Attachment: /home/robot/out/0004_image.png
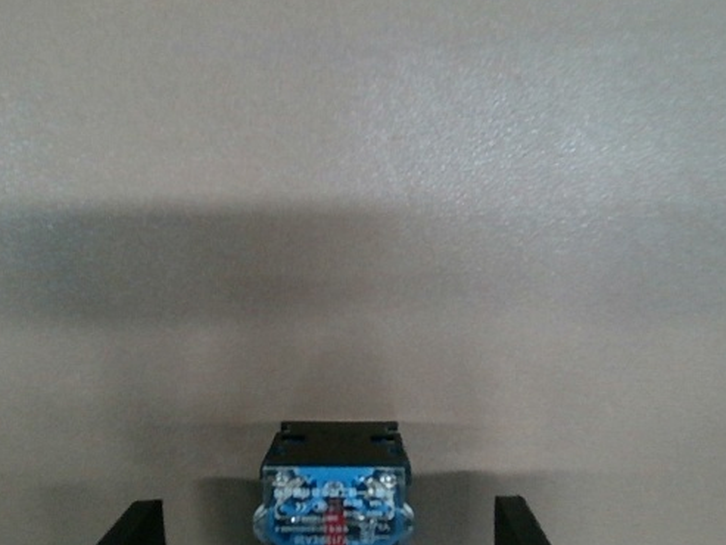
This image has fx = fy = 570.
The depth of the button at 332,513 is 0.123 metres.
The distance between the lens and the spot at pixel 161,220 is 0.145 metres.
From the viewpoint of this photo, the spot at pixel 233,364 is 0.149 metres away.
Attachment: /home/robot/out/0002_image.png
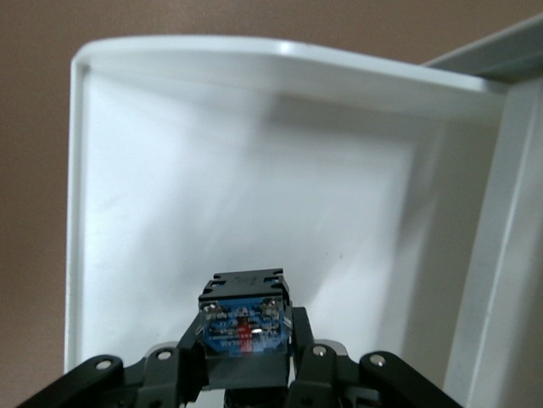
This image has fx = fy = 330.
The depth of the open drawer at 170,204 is 0.208 metres.
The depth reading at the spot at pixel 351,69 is 0.120 metres.
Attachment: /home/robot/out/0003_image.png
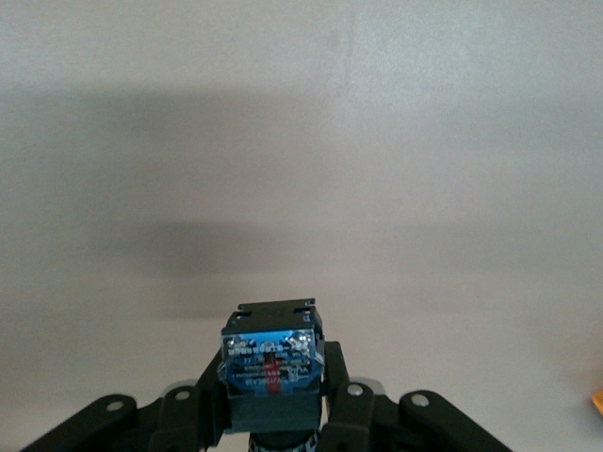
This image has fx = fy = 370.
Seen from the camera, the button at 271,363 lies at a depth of 0.120 metres.
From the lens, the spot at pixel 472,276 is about 0.295 metres away.
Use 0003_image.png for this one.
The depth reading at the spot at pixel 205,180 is 0.255 metres.
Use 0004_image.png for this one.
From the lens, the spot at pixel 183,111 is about 0.143 metres away.
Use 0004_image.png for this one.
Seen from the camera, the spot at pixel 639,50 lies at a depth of 0.141 metres.
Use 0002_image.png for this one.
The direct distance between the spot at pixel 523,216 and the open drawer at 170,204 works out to 0.180 metres.
